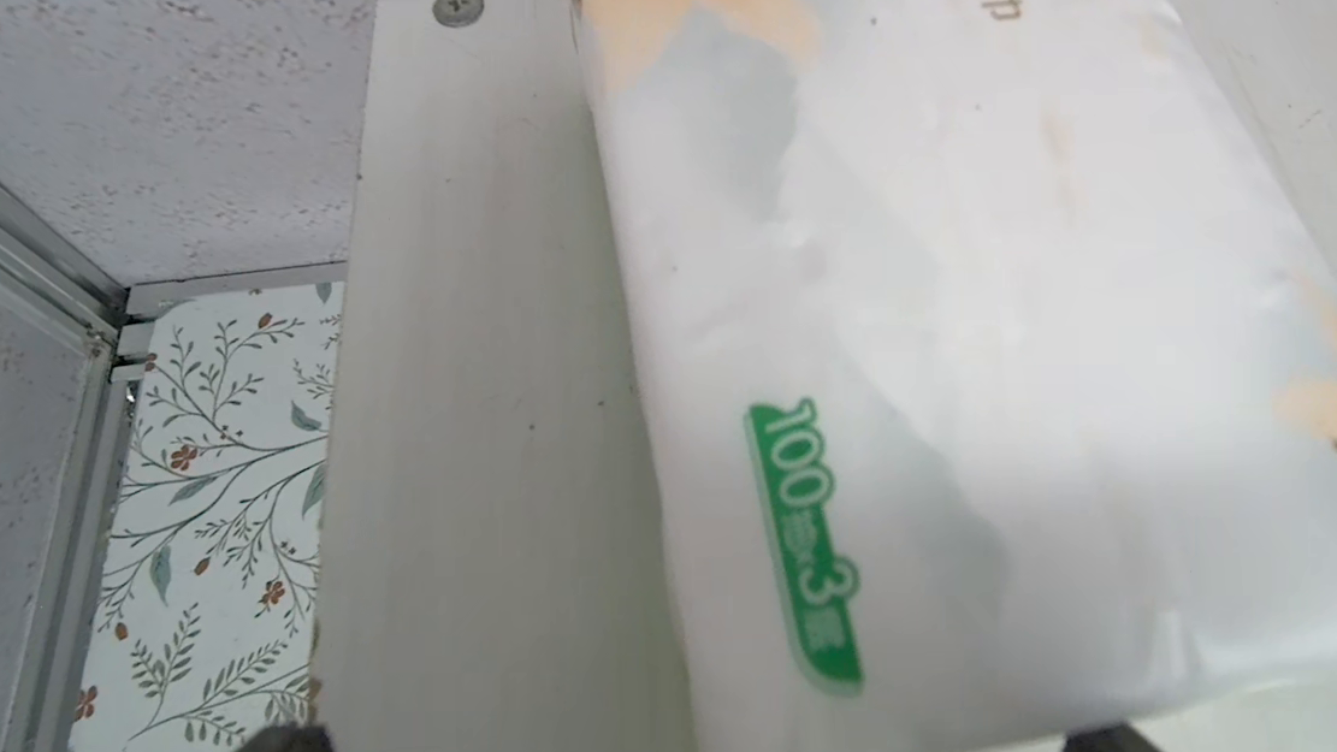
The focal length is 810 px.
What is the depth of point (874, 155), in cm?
10.5
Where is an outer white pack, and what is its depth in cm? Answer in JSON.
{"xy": [1040, 449], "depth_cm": 8.5}
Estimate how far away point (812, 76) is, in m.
0.112
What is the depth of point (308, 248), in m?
0.565
